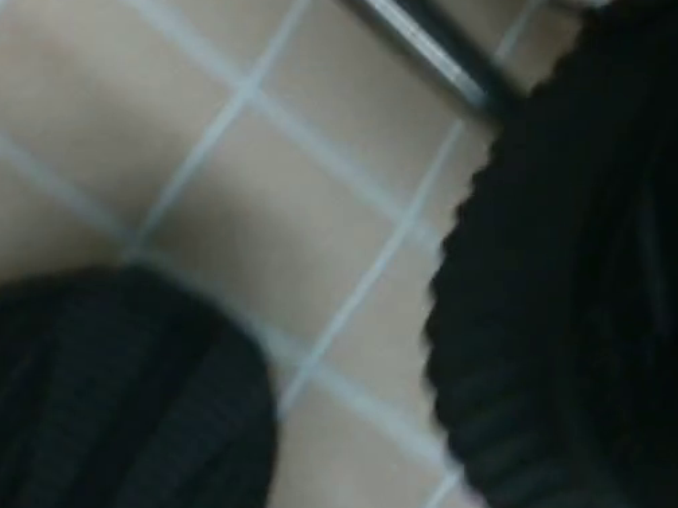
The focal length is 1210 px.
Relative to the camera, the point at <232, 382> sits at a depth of 223 millimetres.
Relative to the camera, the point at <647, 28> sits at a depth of 179 millimetres.
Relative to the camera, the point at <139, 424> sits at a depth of 211 millimetres.
